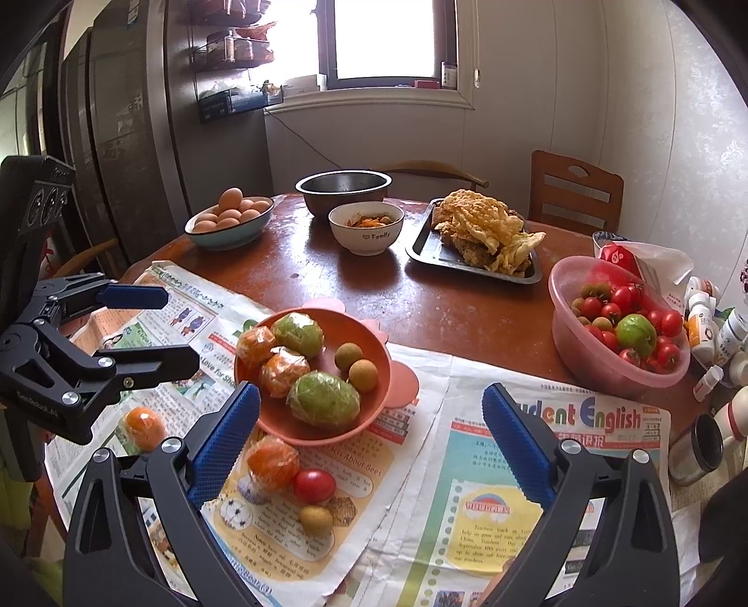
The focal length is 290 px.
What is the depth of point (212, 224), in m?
0.461
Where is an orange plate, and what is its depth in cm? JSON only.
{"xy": [341, 327], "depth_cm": 29.0}
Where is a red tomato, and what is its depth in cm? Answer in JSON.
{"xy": [315, 485], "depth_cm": 16.4}
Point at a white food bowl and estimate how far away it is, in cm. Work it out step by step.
Location: (362, 241)
Endpoints: (331, 228), (401, 228)
Apparent size = 401 - 331 = 70 px
Real size ≈ 10.0 cm
Depth = focal length · real size / apparent size = 290 · 10.0 / 70 = 41.4 cm
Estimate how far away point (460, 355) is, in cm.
28.1
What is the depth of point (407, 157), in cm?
109.8
